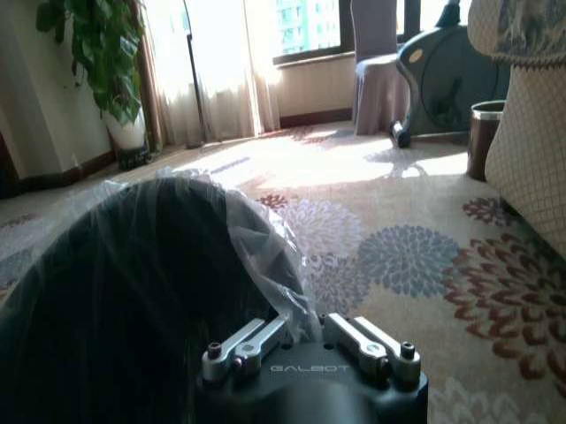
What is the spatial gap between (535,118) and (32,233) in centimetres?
247.8

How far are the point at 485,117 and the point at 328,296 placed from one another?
40.94 inches

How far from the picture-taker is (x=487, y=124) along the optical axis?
1.33 metres

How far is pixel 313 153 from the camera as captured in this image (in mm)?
2169

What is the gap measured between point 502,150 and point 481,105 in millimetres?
429

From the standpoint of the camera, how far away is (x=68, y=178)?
2457mm

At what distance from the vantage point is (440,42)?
188.7 cm

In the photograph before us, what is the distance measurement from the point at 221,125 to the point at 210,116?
0.14 metres

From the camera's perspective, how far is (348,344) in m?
0.14

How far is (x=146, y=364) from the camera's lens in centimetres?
20.7

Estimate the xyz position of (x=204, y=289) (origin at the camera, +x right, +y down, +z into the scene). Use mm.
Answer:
(-59, 38, 208)

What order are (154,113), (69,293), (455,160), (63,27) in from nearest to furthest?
1. (69,293)
2. (455,160)
3. (63,27)
4. (154,113)

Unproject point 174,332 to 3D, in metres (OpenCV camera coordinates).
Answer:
(-0.082, 0.063, 0.211)

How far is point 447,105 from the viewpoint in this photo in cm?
197.2

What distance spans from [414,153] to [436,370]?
4.543ft

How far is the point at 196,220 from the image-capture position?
0.648 feet

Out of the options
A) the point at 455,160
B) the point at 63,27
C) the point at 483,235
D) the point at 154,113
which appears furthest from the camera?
the point at 154,113

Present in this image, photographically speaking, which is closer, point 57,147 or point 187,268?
point 187,268

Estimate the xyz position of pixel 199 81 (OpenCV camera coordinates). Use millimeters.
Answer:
(-891, -1059, 2961)

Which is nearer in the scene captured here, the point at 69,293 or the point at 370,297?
the point at 69,293

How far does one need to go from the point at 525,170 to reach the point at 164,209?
3.864 feet

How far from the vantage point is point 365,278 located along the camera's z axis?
0.97m
